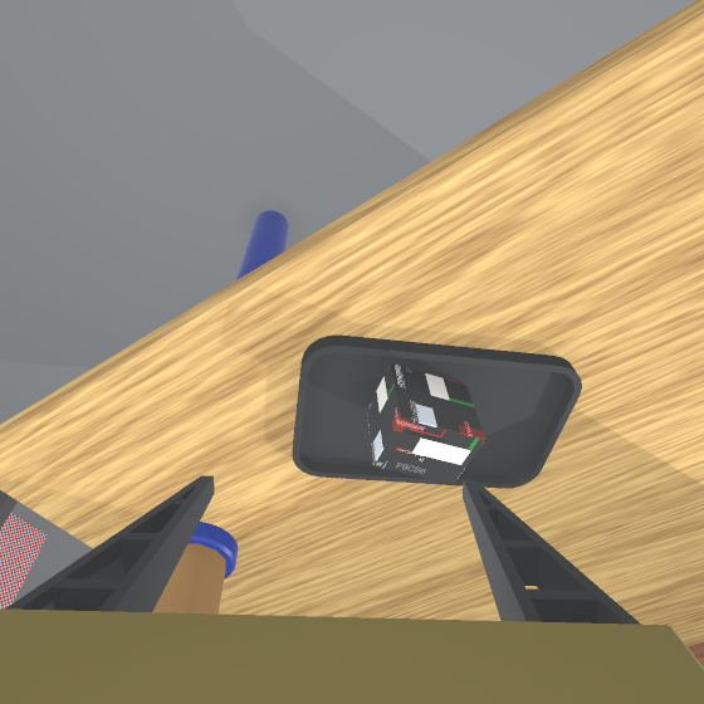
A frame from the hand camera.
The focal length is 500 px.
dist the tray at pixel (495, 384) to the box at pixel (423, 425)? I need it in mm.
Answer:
100 mm
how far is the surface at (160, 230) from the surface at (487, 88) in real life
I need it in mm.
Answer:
864 mm
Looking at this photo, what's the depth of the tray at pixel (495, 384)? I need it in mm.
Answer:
426 mm
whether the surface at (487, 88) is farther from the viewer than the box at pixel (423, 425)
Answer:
yes
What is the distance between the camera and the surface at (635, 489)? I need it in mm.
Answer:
518 mm
